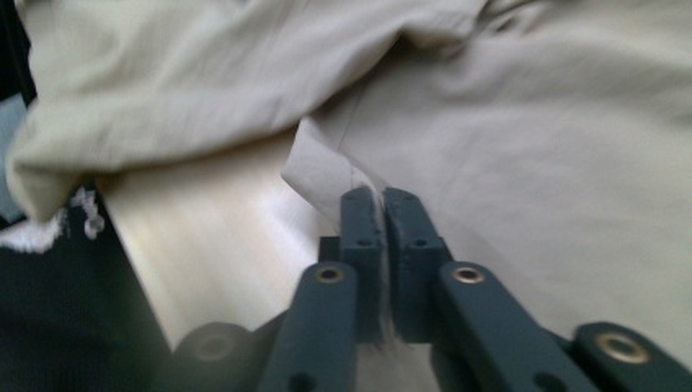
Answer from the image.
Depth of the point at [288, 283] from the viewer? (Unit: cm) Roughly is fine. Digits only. 13
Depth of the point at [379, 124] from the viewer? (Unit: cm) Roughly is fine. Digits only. 16
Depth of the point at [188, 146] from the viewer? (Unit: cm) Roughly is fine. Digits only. 16
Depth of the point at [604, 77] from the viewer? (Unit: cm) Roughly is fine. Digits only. 13
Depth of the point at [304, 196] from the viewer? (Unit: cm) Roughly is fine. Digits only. 13
